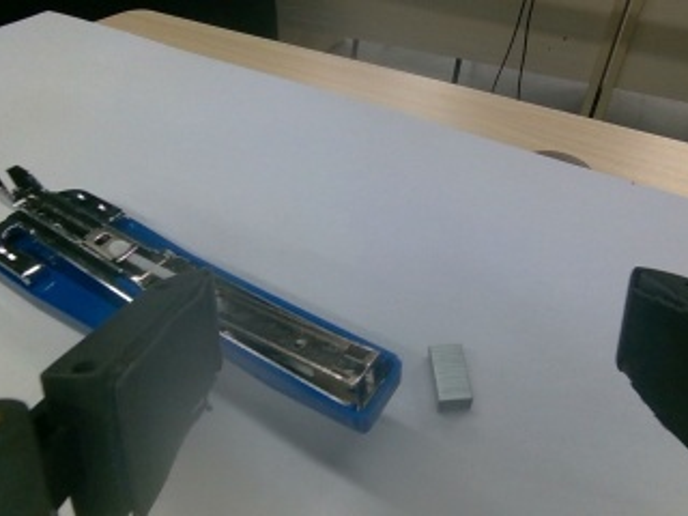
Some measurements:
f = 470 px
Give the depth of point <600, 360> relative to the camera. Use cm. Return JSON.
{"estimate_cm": 17.8}

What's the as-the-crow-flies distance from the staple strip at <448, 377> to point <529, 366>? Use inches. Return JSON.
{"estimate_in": 1.4}

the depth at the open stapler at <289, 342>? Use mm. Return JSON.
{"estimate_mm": 153}

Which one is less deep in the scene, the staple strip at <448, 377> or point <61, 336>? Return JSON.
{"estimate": "staple strip at <448, 377>"}

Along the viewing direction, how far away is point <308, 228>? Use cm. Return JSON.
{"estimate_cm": 24.6}

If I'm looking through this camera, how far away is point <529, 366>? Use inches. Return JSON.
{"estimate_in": 7.0}

